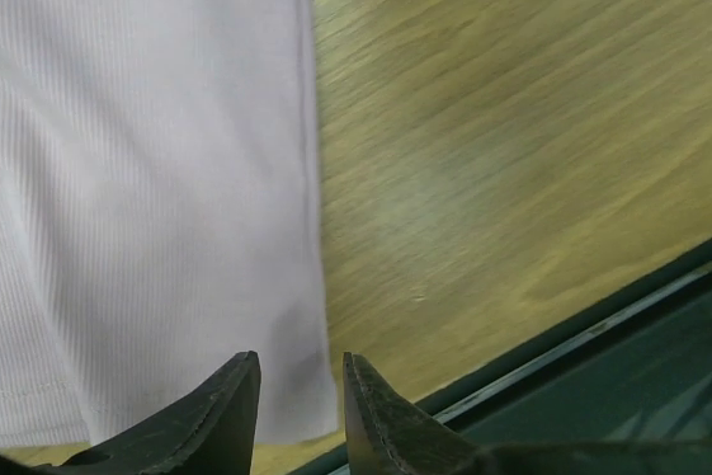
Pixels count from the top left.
Query: When the cloth at column 114, row 174 is dragged toward the photo's centre, which side of it leads, left or right?
[A] left [B] right
Result: [B] right
Query: Would at least one of these be false in the camera view: 'the black strip at column 692, row 260 is right of the gripper', 'the gripper is left of the black strip at column 692, row 260'?
[A] no [B] yes
Result: [A] no
